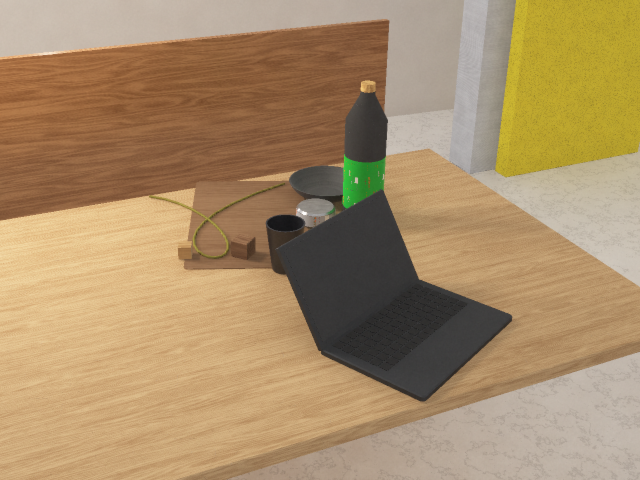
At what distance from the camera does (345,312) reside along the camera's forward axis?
1.491 meters

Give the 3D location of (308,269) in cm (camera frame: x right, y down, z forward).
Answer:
(-1.9, 5.0, 144.8)

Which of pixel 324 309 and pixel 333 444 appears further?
pixel 324 309

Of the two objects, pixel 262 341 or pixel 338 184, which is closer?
pixel 262 341

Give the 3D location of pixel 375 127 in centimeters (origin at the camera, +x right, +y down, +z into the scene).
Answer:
(11.3, -22.8, 174.7)

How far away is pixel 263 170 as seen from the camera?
7.859 ft

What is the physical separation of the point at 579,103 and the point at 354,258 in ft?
9.274

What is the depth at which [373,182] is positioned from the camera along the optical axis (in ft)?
5.923

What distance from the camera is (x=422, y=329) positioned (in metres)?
1.492

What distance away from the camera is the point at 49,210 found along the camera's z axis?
2.177 metres

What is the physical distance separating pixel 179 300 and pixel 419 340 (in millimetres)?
449

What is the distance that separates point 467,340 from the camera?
1467 mm

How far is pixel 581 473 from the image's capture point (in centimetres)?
230.2

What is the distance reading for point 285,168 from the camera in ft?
7.950

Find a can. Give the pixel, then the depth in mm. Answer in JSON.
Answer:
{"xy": [315, 211], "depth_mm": 1841}

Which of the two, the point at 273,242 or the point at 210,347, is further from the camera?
the point at 273,242

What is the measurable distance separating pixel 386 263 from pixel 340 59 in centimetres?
93.0

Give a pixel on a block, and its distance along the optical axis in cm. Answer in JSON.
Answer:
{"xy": [243, 246], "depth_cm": 170.7}

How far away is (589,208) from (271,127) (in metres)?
1.927
